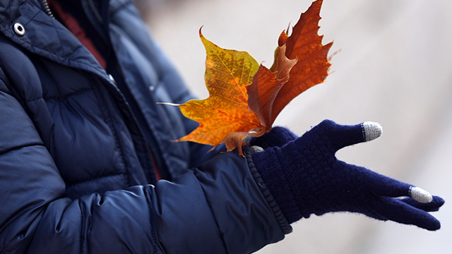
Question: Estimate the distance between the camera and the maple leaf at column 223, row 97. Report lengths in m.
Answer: 0.507

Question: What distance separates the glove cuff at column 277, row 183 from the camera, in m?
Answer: 0.496

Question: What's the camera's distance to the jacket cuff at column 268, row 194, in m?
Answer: 0.499

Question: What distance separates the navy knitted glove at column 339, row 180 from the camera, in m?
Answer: 0.480

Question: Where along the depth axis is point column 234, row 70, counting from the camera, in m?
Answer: 0.499

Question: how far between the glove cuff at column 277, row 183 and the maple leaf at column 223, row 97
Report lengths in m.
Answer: 0.099

